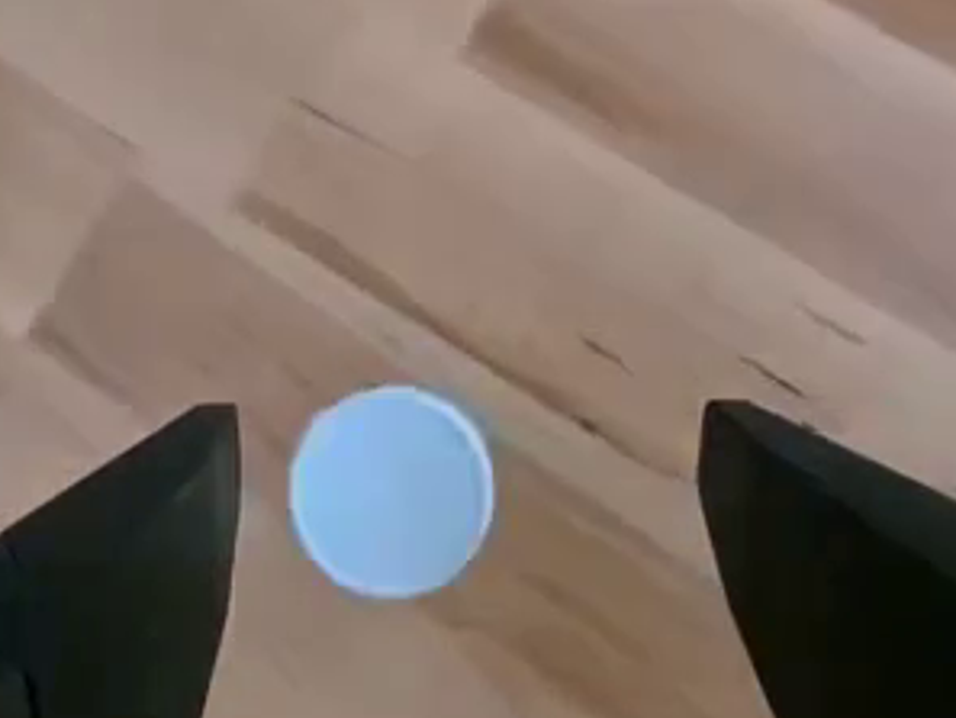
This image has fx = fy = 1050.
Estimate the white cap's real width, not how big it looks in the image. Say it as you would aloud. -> One inch
